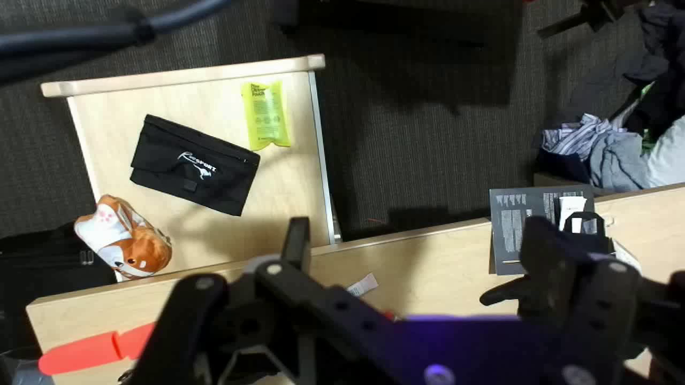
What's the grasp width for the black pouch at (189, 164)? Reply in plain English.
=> 101 millimeters
